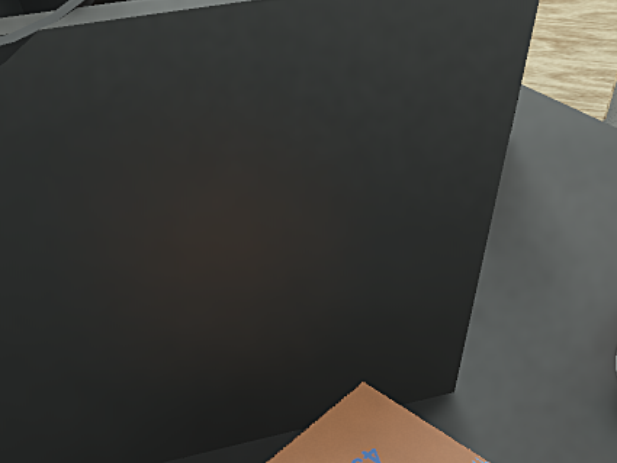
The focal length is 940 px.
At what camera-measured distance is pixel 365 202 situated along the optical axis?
381 mm

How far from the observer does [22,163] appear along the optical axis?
12.25 inches

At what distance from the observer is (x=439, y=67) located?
1.166ft

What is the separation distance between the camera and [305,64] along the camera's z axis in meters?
0.332

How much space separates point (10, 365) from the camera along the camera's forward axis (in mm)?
360

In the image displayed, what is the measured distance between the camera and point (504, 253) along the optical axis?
1.873 feet

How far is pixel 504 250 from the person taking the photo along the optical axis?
1.881ft
